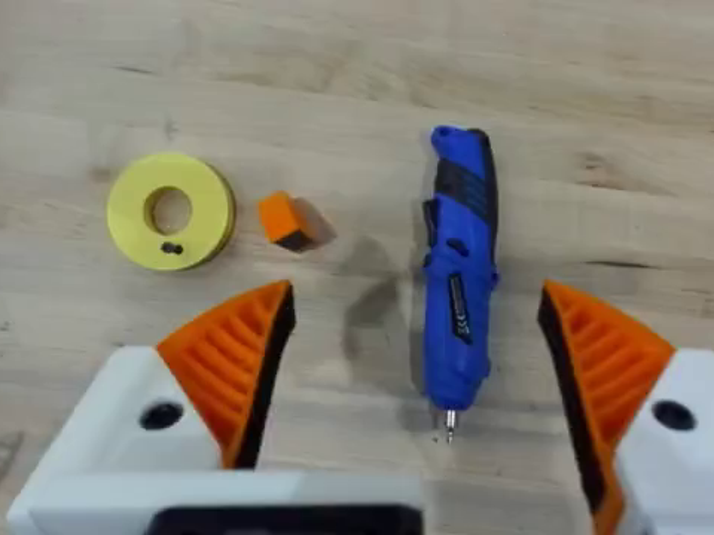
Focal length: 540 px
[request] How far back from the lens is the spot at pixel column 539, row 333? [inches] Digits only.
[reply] 16.3
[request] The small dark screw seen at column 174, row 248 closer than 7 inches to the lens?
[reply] no
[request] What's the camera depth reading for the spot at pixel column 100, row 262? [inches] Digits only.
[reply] 17.1
